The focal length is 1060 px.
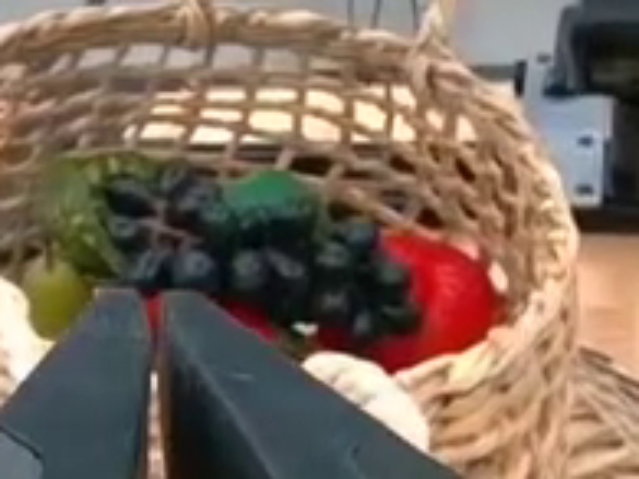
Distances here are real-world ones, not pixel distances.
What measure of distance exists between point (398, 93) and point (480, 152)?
1.93 inches

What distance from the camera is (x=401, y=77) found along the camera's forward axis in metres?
0.490

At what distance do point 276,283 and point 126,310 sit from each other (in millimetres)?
349

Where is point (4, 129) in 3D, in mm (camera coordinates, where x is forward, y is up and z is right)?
(475, 50, -145)

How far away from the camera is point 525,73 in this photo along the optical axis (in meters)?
0.804

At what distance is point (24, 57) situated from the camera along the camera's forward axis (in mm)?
463

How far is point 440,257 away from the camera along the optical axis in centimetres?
49.4

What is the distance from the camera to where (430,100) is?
48.5 cm

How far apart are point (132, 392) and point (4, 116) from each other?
41.5 cm

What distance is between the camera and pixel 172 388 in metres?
0.096

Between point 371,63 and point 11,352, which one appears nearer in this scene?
point 11,352

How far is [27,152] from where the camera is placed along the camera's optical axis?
1.621 feet

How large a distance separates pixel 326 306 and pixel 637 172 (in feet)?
0.972

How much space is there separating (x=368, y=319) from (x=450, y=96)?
0.330ft

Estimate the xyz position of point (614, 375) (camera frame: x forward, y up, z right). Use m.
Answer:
(0.586, -0.067, 0.140)

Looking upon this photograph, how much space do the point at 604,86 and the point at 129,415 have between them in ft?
1.972

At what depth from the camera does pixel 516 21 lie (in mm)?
2718

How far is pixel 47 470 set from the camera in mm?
67

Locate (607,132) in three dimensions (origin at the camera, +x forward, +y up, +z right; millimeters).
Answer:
(687, 65, 164)
